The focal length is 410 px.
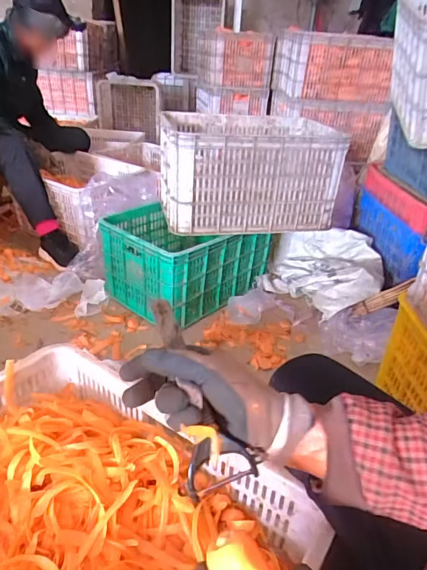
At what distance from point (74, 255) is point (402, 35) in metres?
1.202

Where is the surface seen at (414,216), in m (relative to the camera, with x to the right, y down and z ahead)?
(0.597, -0.202, 1.228)

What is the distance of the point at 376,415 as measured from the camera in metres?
0.353

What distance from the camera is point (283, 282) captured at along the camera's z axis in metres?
1.409

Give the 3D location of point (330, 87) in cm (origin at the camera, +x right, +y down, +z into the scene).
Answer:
(51.4, -86.8, 181.8)

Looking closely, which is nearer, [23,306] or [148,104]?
[23,306]

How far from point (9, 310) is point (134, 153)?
1124 mm

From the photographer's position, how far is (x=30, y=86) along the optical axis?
69.33 inches

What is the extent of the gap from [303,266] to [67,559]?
114.7 centimetres

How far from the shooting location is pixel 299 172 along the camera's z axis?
1.174 metres

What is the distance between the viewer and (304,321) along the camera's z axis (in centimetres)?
125.5

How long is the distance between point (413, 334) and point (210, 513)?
1.849 feet

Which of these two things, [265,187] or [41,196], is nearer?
[265,187]

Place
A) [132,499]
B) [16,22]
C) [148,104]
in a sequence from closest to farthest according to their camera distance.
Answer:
[132,499] < [16,22] < [148,104]

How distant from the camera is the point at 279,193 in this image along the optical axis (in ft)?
3.922

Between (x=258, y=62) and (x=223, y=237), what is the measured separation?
4.545 feet

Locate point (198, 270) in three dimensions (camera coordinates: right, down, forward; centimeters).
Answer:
(-4.1, -4.1, 115.9)

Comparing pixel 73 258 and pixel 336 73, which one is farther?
pixel 336 73

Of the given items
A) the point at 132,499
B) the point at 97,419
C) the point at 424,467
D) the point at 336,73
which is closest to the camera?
the point at 424,467

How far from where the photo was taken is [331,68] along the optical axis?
179.2 centimetres

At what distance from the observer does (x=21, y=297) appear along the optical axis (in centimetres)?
127.3

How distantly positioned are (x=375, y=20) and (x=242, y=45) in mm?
681

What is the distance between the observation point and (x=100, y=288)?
1.351 metres
